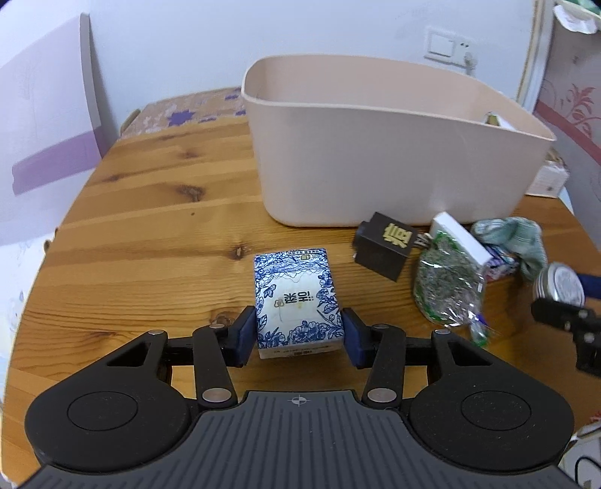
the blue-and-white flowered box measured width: 1.7 inches
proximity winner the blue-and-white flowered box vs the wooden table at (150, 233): the blue-and-white flowered box
